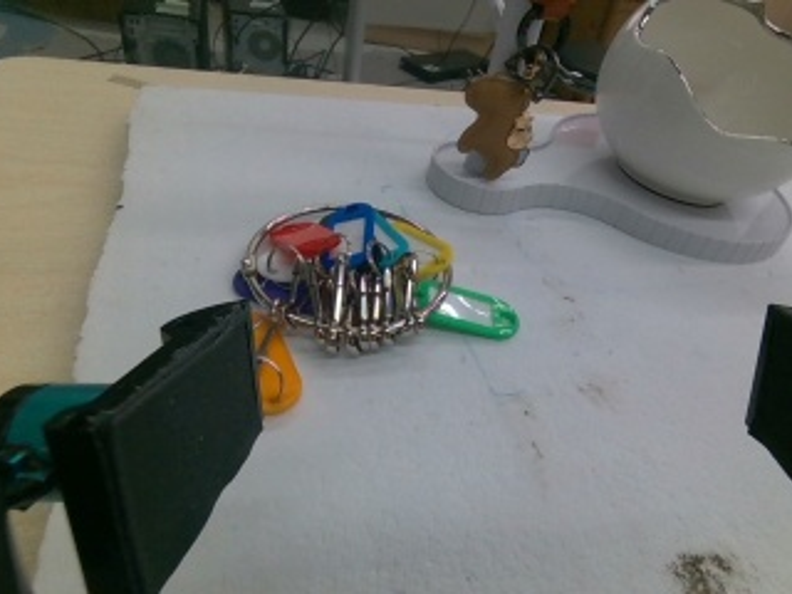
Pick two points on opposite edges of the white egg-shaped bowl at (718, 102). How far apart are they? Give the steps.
Real size ≈ 13.2 cm
Edge pixels: (633, 178), (780, 31)
Apparent size = √((780 - 633)² + (178 - 31)²) = 208 px
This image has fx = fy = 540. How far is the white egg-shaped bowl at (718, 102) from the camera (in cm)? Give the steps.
Distance from the camera = focal length × real size / apparent size = 540 × 13.2 / 208 = 34.3 cm
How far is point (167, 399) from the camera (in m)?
0.066
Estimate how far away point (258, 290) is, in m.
0.210
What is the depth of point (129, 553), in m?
0.059
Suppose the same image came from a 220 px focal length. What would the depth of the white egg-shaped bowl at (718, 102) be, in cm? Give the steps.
Distance from the camera = focal length × real size / apparent size = 220 × 13.2 / 208 = 14.0 cm
